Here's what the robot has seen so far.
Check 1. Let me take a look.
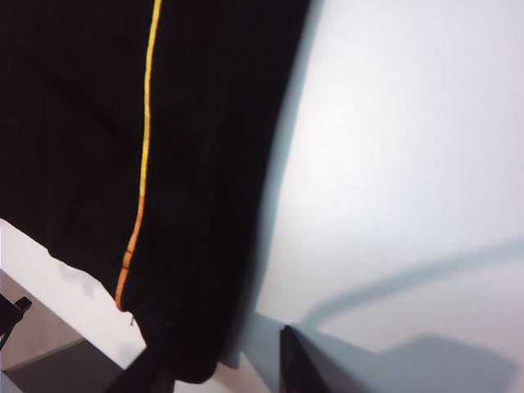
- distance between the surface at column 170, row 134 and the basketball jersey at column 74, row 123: 46 mm
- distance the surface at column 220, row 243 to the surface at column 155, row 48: 59 mm
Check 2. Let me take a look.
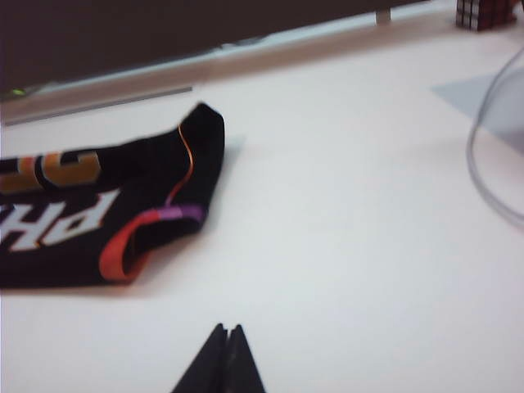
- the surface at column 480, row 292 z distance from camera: 231 mm
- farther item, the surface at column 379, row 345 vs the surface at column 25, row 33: The surface at column 25, row 33
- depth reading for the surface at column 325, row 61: 593 mm
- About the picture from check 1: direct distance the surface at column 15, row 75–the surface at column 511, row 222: 171 mm
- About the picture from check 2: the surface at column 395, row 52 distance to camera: 565 mm
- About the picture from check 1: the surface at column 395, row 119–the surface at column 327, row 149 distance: 17 mm
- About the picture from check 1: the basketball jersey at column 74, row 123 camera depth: 132 mm
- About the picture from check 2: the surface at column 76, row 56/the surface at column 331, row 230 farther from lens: The surface at column 76, row 56
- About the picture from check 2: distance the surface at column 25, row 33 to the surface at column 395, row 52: 660 mm
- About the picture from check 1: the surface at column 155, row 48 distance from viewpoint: 107 mm
